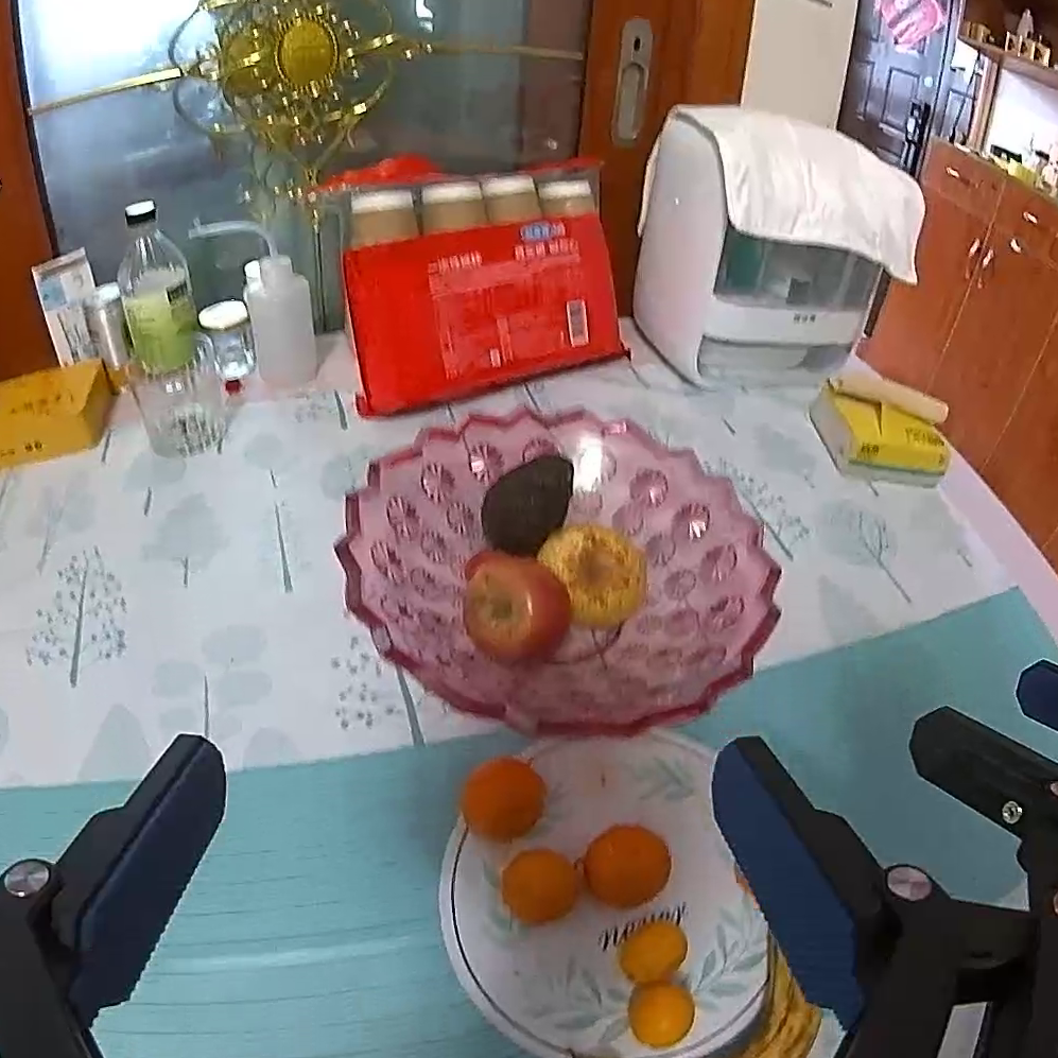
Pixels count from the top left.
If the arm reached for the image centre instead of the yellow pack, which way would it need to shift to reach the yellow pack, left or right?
right

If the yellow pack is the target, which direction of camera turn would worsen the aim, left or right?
left

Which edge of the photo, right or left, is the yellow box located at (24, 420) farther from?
right

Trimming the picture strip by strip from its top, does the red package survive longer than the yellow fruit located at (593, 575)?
no

